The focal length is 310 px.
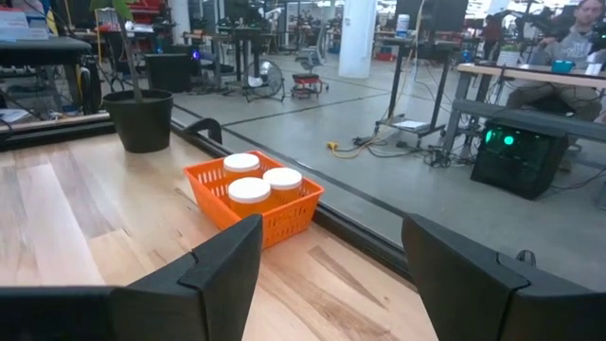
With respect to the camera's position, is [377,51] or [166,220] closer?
[166,220]

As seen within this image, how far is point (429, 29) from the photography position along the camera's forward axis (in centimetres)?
269.5

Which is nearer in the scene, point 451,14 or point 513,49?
point 513,49

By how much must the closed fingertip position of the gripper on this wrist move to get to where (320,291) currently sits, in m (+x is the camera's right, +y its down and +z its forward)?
(0.005, 0.097, 0.189)

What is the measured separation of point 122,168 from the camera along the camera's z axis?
515 millimetres

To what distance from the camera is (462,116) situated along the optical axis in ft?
9.40

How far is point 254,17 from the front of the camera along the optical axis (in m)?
4.46

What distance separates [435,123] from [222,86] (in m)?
3.25

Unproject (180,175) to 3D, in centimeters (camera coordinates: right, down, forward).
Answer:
(-20.2, 0.5, 50.1)

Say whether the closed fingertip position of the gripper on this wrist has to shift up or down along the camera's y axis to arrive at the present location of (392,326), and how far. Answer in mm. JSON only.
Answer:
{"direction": "down", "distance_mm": 115}

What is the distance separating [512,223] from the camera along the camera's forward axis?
1.90 m

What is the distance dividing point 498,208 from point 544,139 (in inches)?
23.19

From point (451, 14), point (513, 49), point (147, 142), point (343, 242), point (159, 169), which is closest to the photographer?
point (343, 242)

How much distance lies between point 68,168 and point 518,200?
2.54m

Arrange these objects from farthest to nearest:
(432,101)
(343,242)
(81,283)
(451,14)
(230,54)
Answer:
(230,54)
(432,101)
(451,14)
(343,242)
(81,283)

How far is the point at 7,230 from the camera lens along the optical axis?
355 millimetres

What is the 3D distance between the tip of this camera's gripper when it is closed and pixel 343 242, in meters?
0.27

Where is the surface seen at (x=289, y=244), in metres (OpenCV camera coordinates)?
(-0.017, 0.084, 0.358)

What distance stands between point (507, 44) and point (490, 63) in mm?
213

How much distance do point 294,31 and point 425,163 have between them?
11.057 feet

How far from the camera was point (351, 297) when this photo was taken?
0.29 metres

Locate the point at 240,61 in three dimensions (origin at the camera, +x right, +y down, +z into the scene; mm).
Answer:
(-1035, -1830, 5033)

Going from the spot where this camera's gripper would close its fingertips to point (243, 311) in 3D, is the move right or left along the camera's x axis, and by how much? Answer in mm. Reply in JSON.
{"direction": "left", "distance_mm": 27}

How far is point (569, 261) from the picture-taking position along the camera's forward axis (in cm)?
158.8

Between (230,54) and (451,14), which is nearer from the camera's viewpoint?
(451,14)

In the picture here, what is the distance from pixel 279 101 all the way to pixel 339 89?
115.1cm

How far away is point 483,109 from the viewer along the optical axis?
245.3cm
